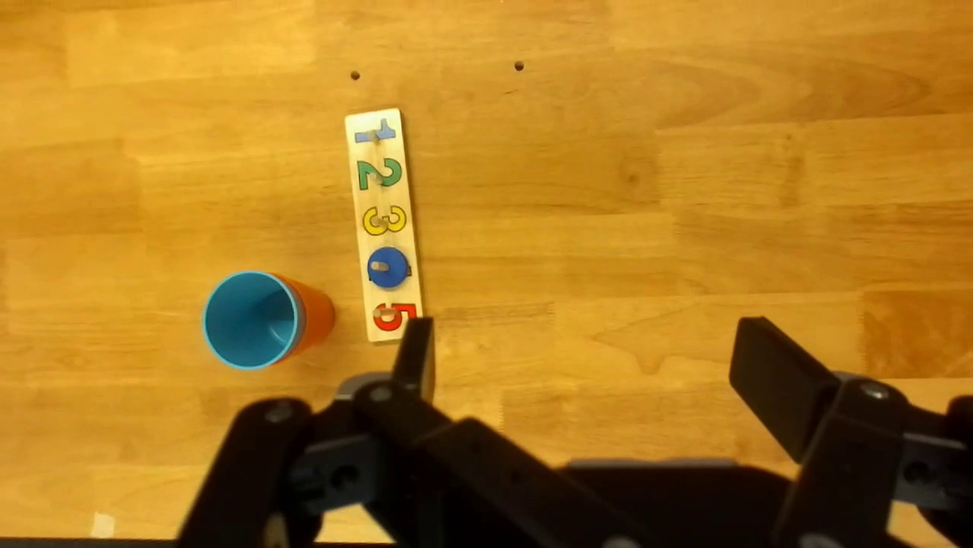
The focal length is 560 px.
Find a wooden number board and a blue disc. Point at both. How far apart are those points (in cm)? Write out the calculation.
Wooden number board: at (373, 128), depth ≈ 53.8 cm
Blue disc: at (390, 271), depth ≈ 51.9 cm
Offset across the image ≈ 13.9 cm
Depth offset = 53.8 - 51.9 = 1.9 cm
Total distance = sqrt(offset across the image^2 + depth offset^2) = sqrt(13.9^2 + 1.9^2) = 14.0 cm
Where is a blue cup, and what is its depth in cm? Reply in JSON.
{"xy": [255, 309], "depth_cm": 50.9}
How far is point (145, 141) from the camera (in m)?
0.572
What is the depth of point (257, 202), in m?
0.554
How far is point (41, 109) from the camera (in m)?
0.590
